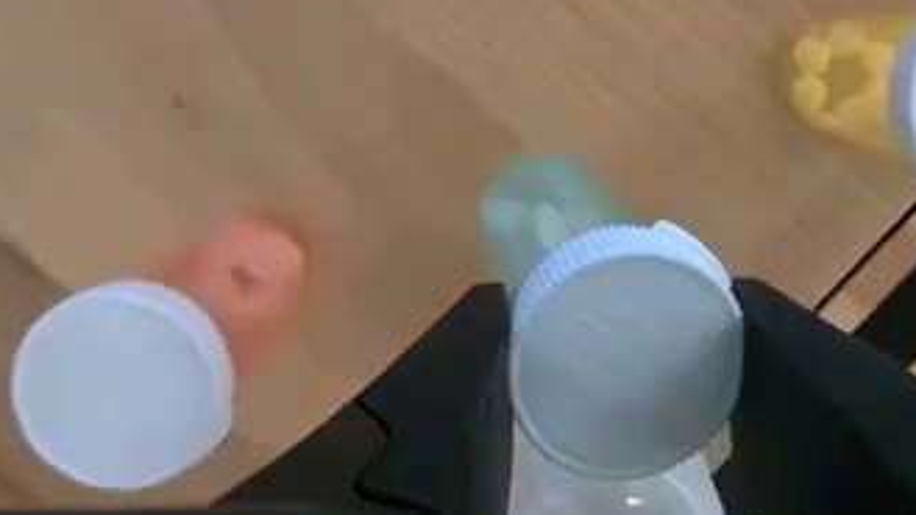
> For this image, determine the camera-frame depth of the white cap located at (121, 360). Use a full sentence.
The estimated depth of the white cap located at (121, 360) from the camera is 11.2 centimeters.
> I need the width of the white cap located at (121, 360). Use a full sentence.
A grasp on the white cap located at (121, 360) requires a jaw opening of about 2.7 centimeters.
